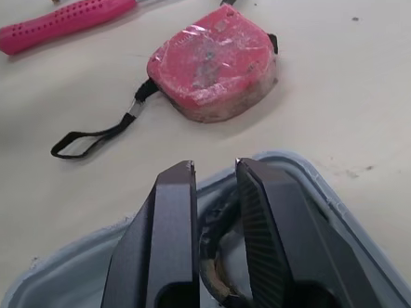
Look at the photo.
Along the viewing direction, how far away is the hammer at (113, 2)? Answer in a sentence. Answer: By my estimate, the hammer at (113, 2) is 23.5 centimetres from the camera.
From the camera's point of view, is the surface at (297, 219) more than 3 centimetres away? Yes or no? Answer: yes
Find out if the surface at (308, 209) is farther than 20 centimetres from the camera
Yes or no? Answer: no
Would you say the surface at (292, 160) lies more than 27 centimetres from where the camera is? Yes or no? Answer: no
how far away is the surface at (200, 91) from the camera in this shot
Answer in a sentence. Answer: In this image, the depth of the surface at (200, 91) is roughly 16.3 centimetres.
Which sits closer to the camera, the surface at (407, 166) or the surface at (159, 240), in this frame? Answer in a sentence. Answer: In the comparison between the surface at (407, 166) and the surface at (159, 240), the closer to the camera is the surface at (159, 240).
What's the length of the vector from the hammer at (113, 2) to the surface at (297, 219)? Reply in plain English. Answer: Straight-line distance, the hammer at (113, 2) to the surface at (297, 219): 21.4 centimetres.
